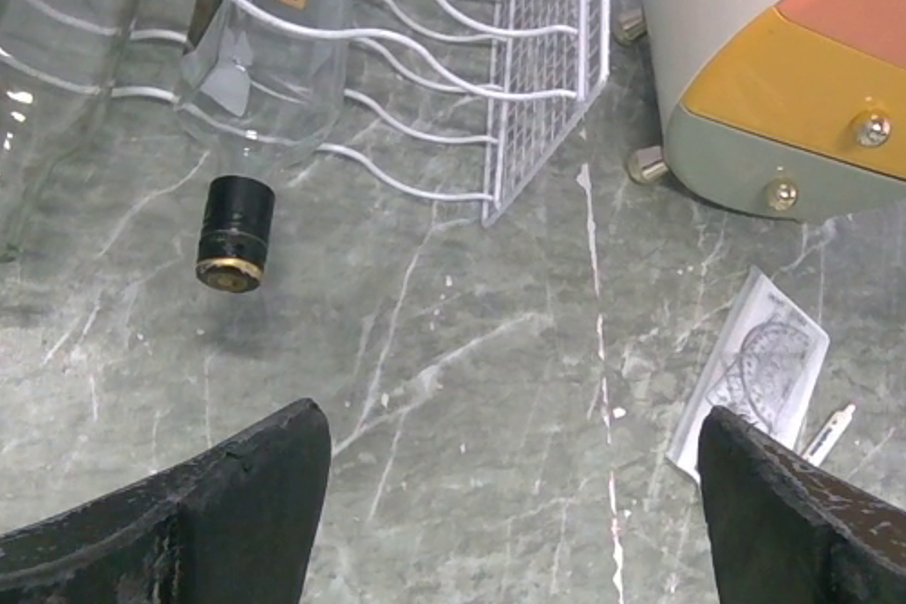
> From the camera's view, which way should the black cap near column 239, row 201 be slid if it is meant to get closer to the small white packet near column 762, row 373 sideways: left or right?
right
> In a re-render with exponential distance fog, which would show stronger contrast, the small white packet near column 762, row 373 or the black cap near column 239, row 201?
the black cap
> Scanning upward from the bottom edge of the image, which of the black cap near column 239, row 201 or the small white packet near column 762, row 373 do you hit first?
the small white packet
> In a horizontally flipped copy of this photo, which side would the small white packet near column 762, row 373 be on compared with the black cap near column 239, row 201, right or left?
left
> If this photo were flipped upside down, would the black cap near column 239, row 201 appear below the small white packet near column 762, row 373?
yes
